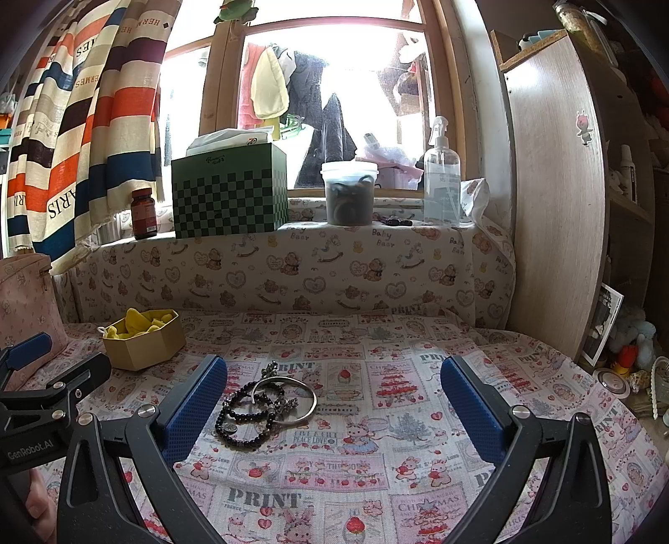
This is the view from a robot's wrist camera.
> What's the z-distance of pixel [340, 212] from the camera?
about 0.401 metres
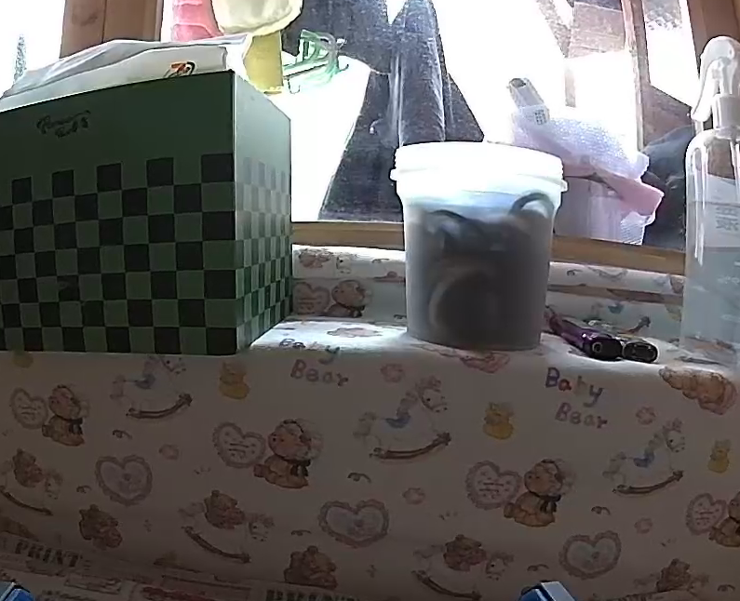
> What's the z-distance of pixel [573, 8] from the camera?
about 0.918 metres
